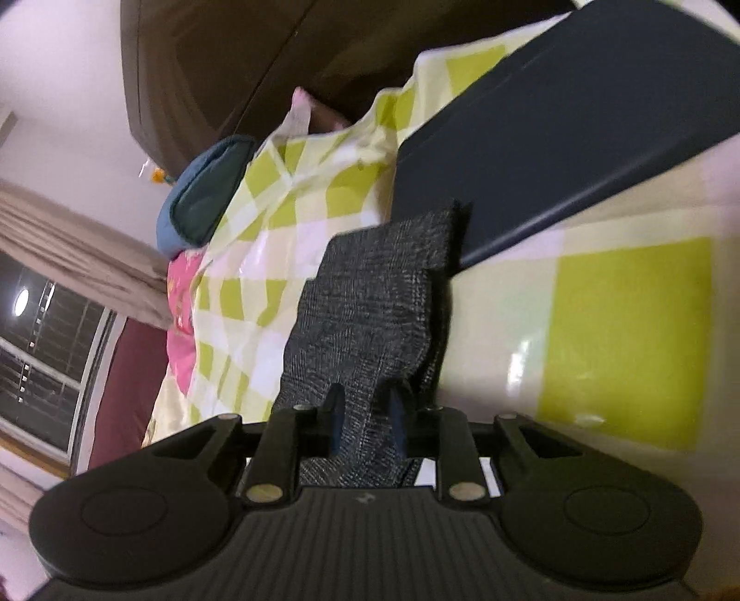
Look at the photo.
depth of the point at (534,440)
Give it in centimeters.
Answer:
Depth: 7.6 centimeters.
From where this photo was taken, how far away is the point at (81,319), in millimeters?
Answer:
Depth: 1735 millimeters.
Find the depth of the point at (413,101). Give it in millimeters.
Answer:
267 millimeters or so.
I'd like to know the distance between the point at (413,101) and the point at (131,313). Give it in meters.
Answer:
It comes to 2.005 meters.
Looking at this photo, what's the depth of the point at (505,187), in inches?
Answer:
Close to 5.6 inches.
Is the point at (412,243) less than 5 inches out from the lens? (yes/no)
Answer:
No.
